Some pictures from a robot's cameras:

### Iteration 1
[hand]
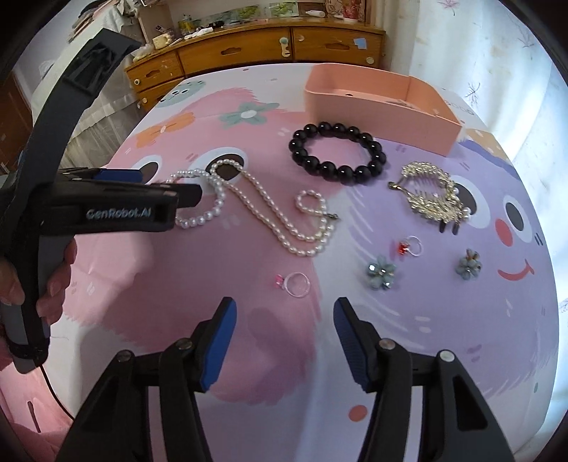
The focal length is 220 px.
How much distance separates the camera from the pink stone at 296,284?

5.7in.

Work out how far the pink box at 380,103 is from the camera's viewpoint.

6.6in.


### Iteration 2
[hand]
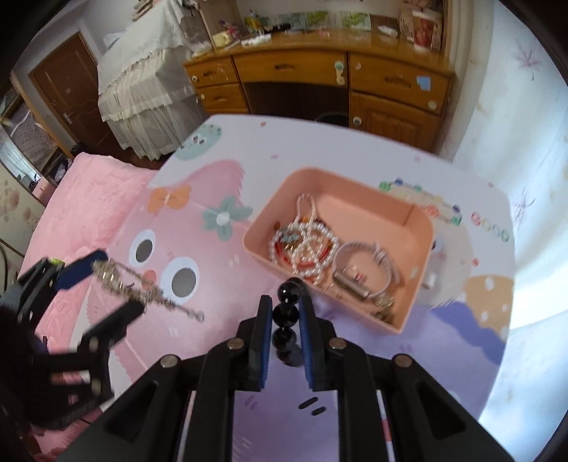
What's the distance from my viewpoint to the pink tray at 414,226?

8.7in.

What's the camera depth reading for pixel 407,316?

6.1in.

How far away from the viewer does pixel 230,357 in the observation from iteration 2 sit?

2.8in.

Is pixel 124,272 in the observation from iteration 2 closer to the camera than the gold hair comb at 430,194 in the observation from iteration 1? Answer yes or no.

No.

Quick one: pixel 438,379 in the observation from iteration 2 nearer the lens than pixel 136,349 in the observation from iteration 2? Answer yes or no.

Yes.

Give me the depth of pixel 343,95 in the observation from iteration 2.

27.6in.

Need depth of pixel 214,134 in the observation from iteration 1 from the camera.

9.1in.

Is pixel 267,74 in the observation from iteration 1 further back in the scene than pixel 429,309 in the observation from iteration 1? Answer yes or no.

Yes.

